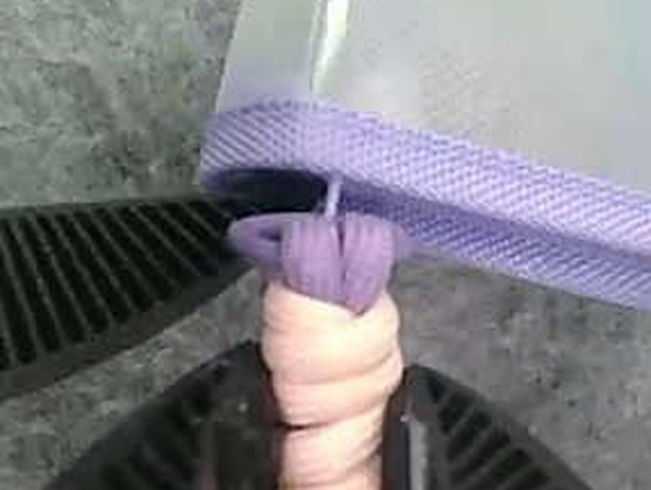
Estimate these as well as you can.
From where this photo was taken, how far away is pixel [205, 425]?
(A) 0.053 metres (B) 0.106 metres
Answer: B
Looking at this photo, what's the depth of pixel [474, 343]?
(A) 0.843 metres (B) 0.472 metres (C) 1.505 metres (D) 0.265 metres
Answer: D
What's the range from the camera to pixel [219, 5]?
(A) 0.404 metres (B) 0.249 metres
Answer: B
